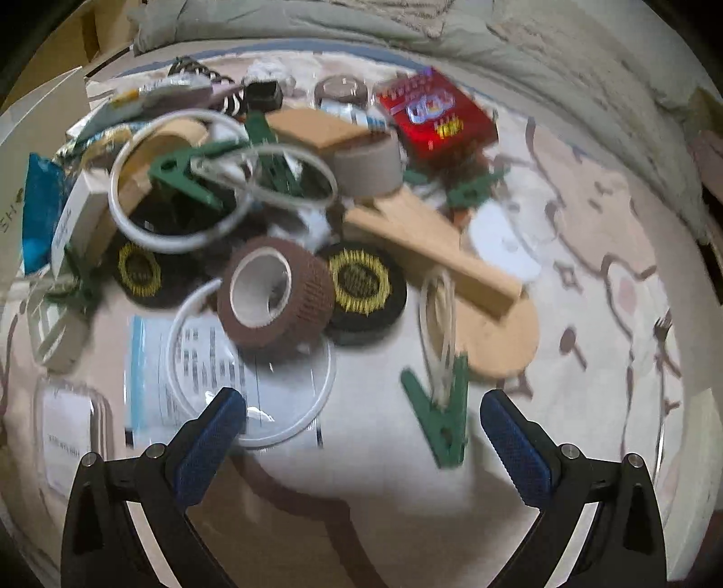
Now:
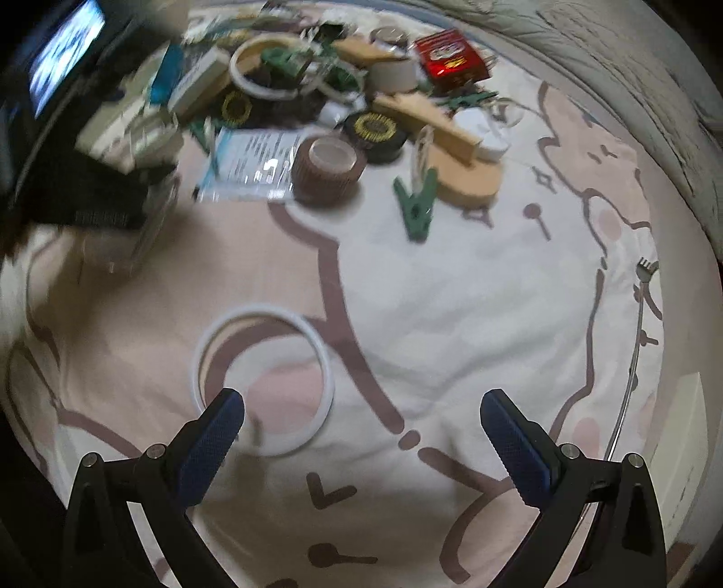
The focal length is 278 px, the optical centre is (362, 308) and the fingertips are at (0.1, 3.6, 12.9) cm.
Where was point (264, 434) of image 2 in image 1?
out of view
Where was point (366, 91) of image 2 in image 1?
[330, 201]
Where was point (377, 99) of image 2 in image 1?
[349, 215]
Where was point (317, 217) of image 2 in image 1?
[303, 467]
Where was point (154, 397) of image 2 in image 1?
out of view
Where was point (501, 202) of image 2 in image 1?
[539, 349]
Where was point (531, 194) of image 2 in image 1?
[563, 312]
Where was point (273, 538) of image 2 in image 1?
out of view
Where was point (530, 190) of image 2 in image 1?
[561, 306]
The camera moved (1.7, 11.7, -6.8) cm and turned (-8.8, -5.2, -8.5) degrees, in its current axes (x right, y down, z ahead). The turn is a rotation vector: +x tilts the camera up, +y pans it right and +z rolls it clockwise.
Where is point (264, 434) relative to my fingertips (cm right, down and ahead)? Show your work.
Match in image 1: out of view, so can't triangulate
Depth by eye: about 13.7 cm
Right of the camera: about -5.5 cm
Down from the camera: about 7.1 cm
Offset = (right, down, depth) - fingertips = (-5.5, 7.1, 13.7) - (0.1, 3.6, 12.9) = (-5.6, 3.5, 0.8) cm
Between the fingers? no
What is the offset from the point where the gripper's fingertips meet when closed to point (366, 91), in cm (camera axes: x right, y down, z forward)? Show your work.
Match in image 1: (330, 201)
Lens distortion: too large to triangulate
Depth by eye: about 18.5 cm
Right of the camera: about 0.3 cm
Down from the camera: about -18.6 cm
Offset = (right, down, depth) - fingertips = (0.3, -18.6, 18.5) - (0.1, 3.6, 12.9) = (0.2, -22.2, 5.6) cm
Between the fingers? no
